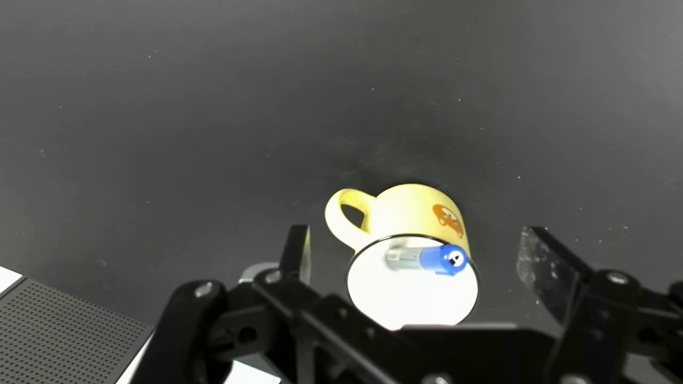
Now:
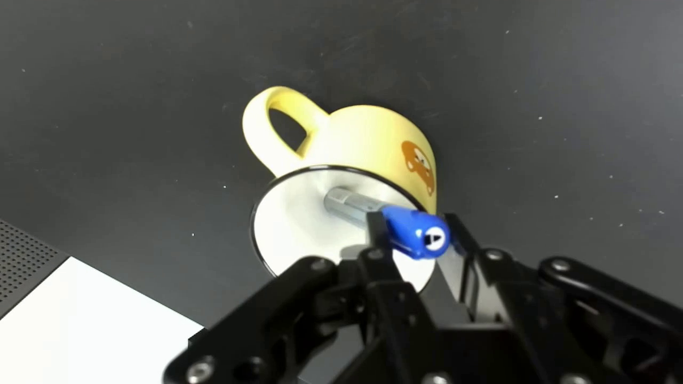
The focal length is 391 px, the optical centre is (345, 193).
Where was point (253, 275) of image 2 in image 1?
hidden
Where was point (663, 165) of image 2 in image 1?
[615, 196]
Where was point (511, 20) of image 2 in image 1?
[482, 123]
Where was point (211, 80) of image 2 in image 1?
[286, 185]
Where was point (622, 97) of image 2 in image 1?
[570, 157]
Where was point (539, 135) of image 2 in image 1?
[521, 188]
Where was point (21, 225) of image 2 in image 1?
[145, 306]
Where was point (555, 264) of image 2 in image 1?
on the gripper
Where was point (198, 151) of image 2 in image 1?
[279, 233]
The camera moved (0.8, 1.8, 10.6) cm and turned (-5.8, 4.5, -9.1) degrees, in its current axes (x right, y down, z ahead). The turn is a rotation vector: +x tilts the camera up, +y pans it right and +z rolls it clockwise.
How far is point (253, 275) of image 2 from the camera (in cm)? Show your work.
In image 1: hidden, so can't triangulate
Depth by eye ≈ 36.3 cm
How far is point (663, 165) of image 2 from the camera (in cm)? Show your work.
In image 1: (615, 196)
Lens distortion: small
Without the rotation = (615, 196) rotated by (5.8, -4.5, 9.1) degrees = (571, 196)
Shift in x = 571 − 663 = -92 px
Pixels from centre = 571 − 345 = 226 px
Depth = (focal length × move right − pixels from centre × move ahead) / shift = (391 × 0.8 − 226 × 10.6) / (-92) = (312.8 − 2395.6) / (-92) = -2082.8 / (-92) = 22.6 cm
